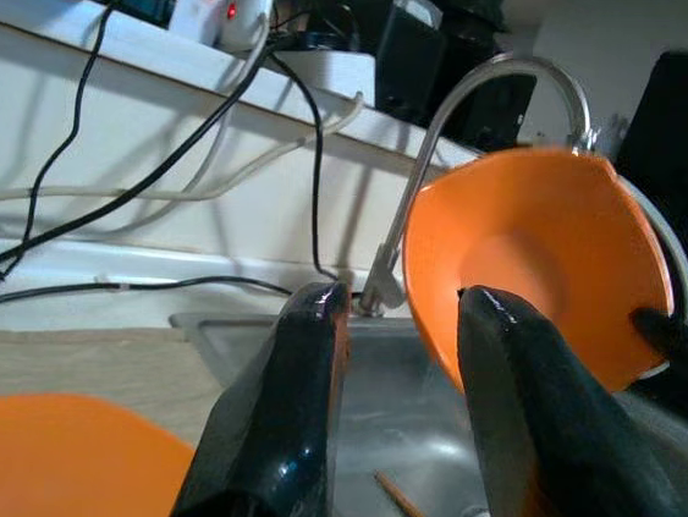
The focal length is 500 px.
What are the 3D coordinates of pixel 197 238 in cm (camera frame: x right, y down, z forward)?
(-15.5, -2.0, 52.7)

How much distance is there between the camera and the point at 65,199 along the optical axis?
432 mm

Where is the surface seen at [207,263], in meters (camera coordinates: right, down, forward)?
(-0.147, 0.006, 0.536)

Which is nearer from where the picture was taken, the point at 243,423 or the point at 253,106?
the point at 243,423

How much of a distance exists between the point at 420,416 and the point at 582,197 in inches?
16.19

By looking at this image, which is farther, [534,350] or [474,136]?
[474,136]

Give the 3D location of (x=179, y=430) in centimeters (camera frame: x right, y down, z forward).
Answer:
(-10.2, 10.7, 30.8)

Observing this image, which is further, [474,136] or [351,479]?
[474,136]

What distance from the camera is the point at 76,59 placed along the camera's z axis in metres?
0.402

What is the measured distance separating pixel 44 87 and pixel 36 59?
0.83 inches

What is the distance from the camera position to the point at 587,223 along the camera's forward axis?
14.98 inches

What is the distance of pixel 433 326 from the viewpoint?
342 mm

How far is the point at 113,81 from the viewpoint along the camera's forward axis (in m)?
0.423

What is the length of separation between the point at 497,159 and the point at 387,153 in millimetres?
266

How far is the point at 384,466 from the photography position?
2.070ft

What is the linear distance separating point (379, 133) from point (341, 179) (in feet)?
0.236

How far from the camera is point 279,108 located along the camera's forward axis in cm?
49.1

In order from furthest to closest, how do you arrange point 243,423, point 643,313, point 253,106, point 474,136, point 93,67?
point 474,136 > point 253,106 > point 93,67 > point 643,313 > point 243,423

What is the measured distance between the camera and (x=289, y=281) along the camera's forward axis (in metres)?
0.598

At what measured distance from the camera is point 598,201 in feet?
1.224

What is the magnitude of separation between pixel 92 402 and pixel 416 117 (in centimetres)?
55.1

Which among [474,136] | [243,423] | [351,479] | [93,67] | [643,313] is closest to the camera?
[243,423]

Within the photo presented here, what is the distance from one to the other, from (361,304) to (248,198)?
0.192 meters
